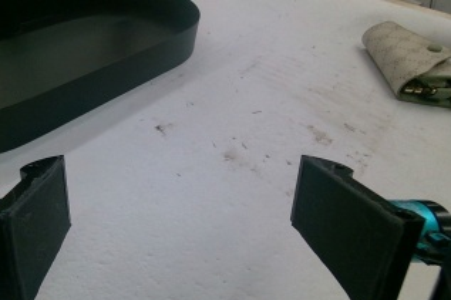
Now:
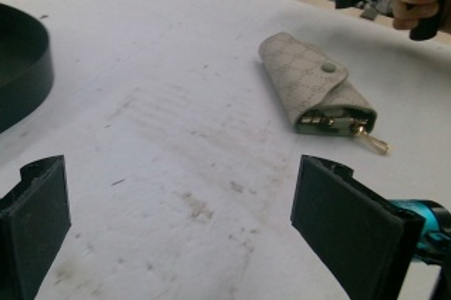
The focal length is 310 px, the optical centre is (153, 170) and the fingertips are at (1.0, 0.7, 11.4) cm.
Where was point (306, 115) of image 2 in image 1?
[409, 85]
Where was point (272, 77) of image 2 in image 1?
[376, 57]
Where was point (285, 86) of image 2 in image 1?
[391, 61]
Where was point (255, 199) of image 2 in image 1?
[365, 136]
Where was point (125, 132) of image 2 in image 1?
[256, 83]
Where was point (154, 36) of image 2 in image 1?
[267, 21]
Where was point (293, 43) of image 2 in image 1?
[399, 29]
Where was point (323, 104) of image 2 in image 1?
[428, 75]
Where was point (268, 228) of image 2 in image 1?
[377, 154]
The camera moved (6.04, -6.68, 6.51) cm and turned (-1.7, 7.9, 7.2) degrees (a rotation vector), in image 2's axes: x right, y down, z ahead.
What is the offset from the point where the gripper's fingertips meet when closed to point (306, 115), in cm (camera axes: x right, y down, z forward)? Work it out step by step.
Same point in image 1: (409, 85)
Lens distortion: small
Corrected for the turn = (409, 85) rotated by (1.7, -7.9, -7.2) degrees = (334, 57)
Disparity in y = 57 - 115 = -58 px
Pixels from centre = 57 - 170 = -113 px
Depth = (focal length * move down - pixels from centre * move ahead) / disparity = (310 * (-6.68) - (-113) * 6.51) / (-58) = (-2070.8 - (-735.63)) / (-58) = -1335.17 / (-58) = 23.0 cm
Right of the camera = (x - centre x) * depth / focal length = (306 - 153) * 23.0 / 310 = 11.4 cm
Down from the camera = (y - centre y) * depth / focal length = (115 - 170) * 23.0 / 310 = -4.1 cm
From the fingertips = (right, down, depth) - fingertips = (11.4, -4.1, 23.0) - (1.0, 0.7, 11.4) = (10.4, -4.8, 11.6) cm
Would closing now pinch that exact spot? no
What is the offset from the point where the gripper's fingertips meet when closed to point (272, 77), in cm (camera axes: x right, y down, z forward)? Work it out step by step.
Same point in image 1: (376, 57)
Lens distortion: small
Corrected for the turn = (376, 57) rotated by (1.7, -7.9, -7.2) degrees = (304, 33)
Disparity in y = 33 - 77 = -44 px
Pixels from centre = 33 - 170 = -137 px
Depth = (focal length * move down - pixels from centre * move ahead) / disparity = (310 * (-6.68) - (-137) * 6.51) / (-44) = (-2070.8 - (-891.87)) / (-44) = -1178.93 / (-44) = 26.8 cm
Right of the camera = (x - centre x) * depth / focal length = (272 - 153) * 26.8 / 310 = 10.3 cm
Down from the camera = (y - centre y) * depth / focal length = (77 - 170) * 26.8 / 310 = -8.0 cm
From the fingertips = (right, down, depth) - fingertips = (10.3, -8.0, 26.8) - (1.0, 0.7, 11.4) = (9.3, -8.7, 15.4) cm
Would closing now pinch that exact spot? no
